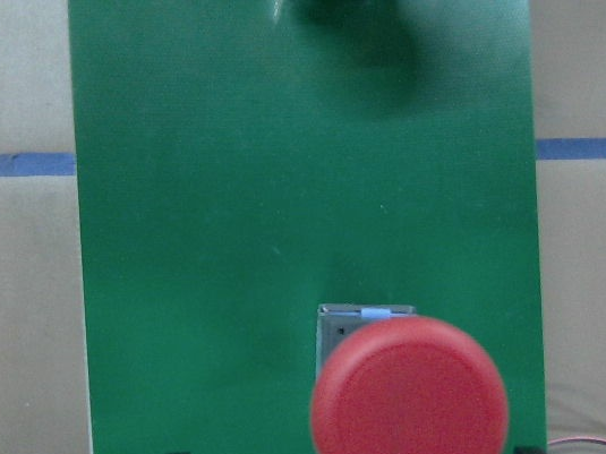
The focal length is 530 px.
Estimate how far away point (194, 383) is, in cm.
16.4
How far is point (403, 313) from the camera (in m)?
0.17
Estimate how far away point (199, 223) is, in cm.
16.4
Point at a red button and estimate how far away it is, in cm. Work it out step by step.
Pixel: (410, 404)
Edges: (312, 416), (508, 416)
Size in pixels = 508 - 312 = 196 px
Real size ~ 4.8 cm
Depth = focal length * real size / size in pixels = 530 * 4.8 / 196 = 13.0 cm
